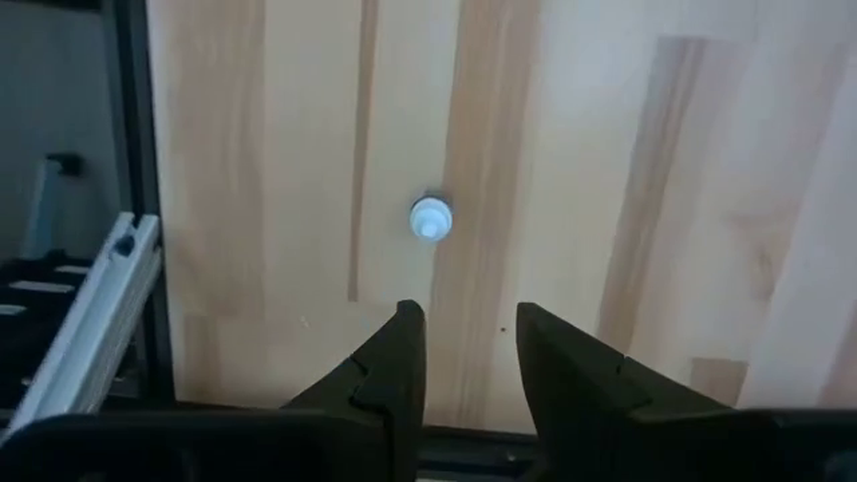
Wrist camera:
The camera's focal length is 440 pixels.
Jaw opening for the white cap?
0.7 inches
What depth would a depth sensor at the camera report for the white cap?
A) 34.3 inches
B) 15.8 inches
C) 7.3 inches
C) 7.3 inches
